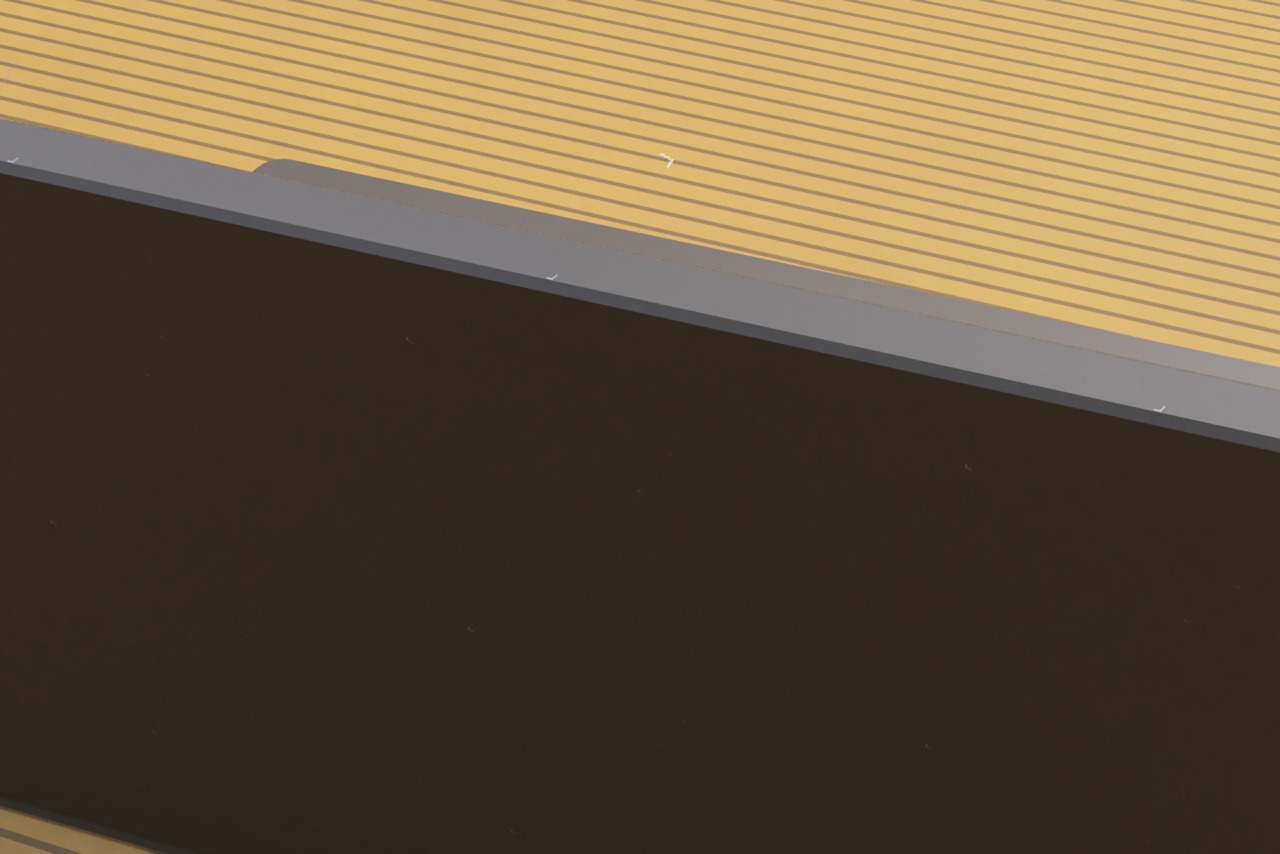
How far apart are the laptop at column 599, row 539 and the spot at pixel column 24, row 735 in real space, point to point in cm? Answer in JSON.
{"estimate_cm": 16.7}
Range to the spot at pixel column 981, row 720 in cm? Answer in JSON.
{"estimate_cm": 27.9}
Estimate the camera's range to the laptop at column 599, row 539. Measure in cm. Answer in JSON.
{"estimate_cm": 27.3}
